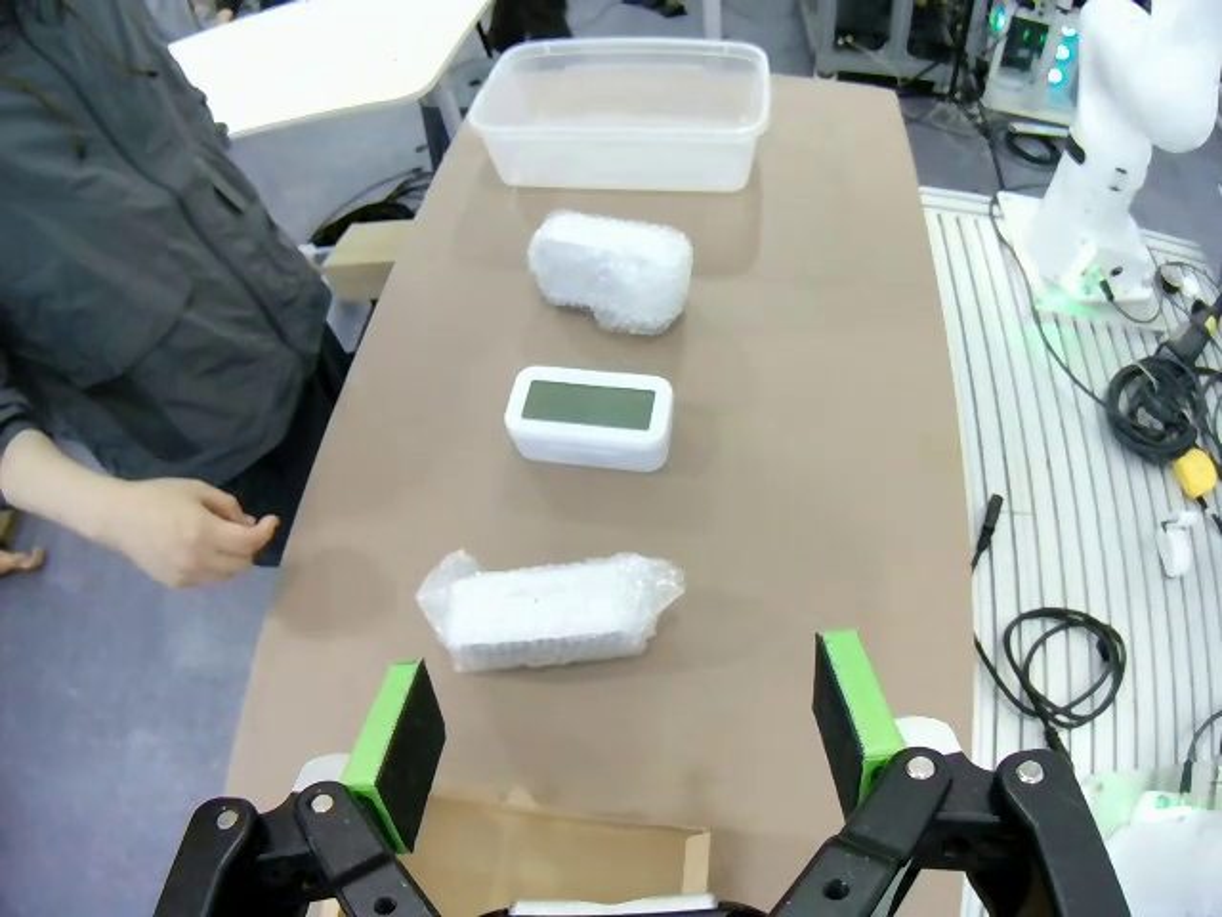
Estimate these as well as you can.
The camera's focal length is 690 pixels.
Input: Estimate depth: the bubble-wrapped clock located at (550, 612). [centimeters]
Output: 46.2 centimeters
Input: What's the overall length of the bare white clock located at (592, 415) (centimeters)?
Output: 13.7 centimeters
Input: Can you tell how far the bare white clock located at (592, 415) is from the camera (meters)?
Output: 0.569 meters
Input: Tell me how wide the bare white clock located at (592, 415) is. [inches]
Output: 3.1 inches
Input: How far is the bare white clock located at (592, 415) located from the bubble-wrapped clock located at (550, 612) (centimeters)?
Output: 17.8 centimeters
